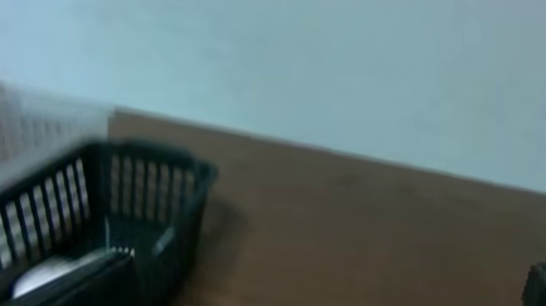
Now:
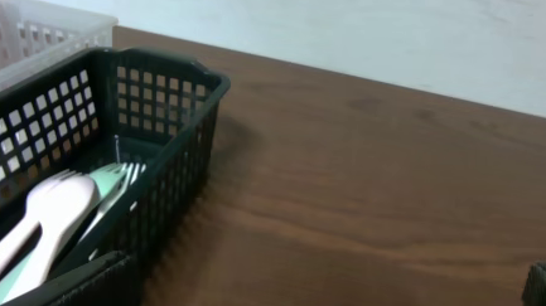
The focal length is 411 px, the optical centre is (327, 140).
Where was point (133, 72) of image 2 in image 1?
[126, 160]
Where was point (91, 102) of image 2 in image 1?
[84, 190]
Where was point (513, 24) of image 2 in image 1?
[486, 103]
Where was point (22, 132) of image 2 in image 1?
[16, 223]
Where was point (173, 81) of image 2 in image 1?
[164, 168]
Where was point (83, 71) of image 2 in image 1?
[79, 159]
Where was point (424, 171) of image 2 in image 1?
[407, 248]
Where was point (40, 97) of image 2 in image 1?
[37, 187]
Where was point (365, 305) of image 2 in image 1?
out of view
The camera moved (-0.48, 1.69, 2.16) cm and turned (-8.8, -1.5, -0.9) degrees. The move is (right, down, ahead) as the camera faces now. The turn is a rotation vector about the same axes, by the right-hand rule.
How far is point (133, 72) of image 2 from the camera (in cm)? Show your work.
Match in image 1: (126, 160)
Lens distortion: small
Corrected for the turn = (126, 160) rotated by (8.8, 1.5, 0.9) degrees = (138, 94)
Shift in y = 94 − 72 = 22 px
Pixels from centre = 94 − 140 = -46 px
Depth = (focal length × move down − pixels from centre × move ahead) ÷ shift = (411 × 1.69 − (-46) × 2.16) ÷ 22 = (694.59 − (-99.36)) ÷ 22 = 793.95 ÷ 22 = 36.1 cm
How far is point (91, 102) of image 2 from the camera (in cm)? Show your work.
Match in image 1: (84, 190)
Lens distortion: small
Corrected for the turn = (84, 190) rotated by (8.8, 1.5, 0.9) degrees = (99, 123)
Shift in y = 123 − 102 = 21 px
Pixels from centre = 123 − 140 = -17 px
Depth = (focal length × move down − pixels from centre × move ahead) ÷ shift = (411 × 1.69 − (-17) × 2.16) ÷ 21 = (694.59 − (-36.72)) ÷ 21 = 731.31 ÷ 21 = 34.8 cm
